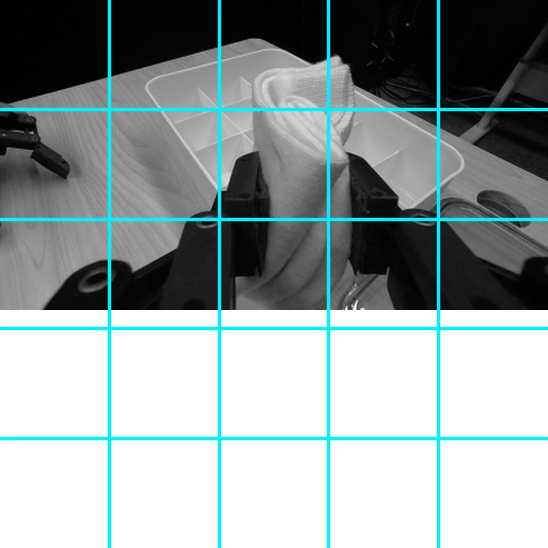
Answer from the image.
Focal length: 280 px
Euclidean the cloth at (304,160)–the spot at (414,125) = 243mm
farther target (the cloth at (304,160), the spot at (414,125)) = The spot at (414,125)
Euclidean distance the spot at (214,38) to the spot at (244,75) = 569mm
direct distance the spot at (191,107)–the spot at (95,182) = 146mm
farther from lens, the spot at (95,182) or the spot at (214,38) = The spot at (214,38)
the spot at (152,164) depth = 333mm
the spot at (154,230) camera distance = 269mm
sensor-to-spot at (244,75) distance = 400mm
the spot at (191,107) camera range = 378mm
